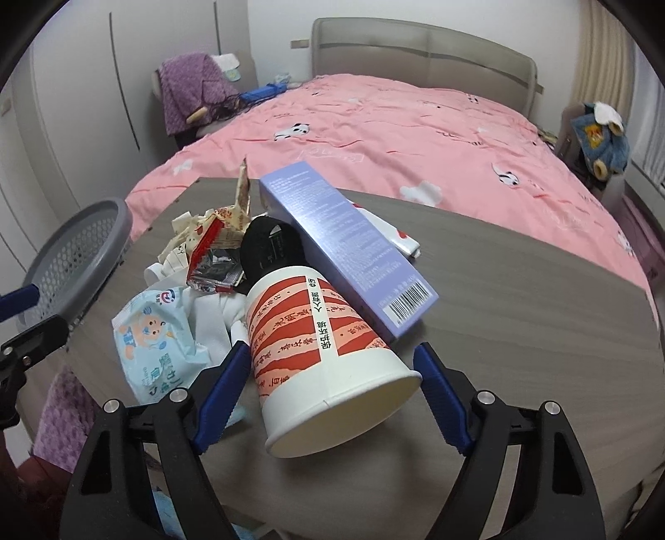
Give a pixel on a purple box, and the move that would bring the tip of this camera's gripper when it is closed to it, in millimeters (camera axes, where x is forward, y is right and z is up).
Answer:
(345, 241), offset (34, 7, 60)

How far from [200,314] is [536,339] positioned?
26.1 centimetres

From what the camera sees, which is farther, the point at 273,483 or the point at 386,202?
the point at 386,202

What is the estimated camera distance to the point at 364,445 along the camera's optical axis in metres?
0.13

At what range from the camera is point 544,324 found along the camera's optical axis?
0.553 ft

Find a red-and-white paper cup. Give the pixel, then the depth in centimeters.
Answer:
(323,353), 8.8 centimeters

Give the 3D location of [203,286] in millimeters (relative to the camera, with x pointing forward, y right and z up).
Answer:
(152, -84, -5)

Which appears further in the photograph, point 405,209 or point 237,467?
point 405,209

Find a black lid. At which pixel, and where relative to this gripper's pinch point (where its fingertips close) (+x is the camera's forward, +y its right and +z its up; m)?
(269, 245), offset (0.017, -0.038, 0.056)

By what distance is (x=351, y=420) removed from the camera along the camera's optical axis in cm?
8.9

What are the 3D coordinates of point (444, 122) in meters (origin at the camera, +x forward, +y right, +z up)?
(0.739, 0.405, 0.567)

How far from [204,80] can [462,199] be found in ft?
4.57

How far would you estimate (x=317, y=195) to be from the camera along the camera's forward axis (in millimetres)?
178

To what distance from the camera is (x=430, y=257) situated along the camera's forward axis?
218mm

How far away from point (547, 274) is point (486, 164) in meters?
0.43

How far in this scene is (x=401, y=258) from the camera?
0.16m

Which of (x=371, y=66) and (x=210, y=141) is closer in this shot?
(x=210, y=141)

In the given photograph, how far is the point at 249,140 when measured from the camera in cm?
59.1

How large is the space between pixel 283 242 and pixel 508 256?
0.730 ft

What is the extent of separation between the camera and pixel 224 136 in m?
0.66
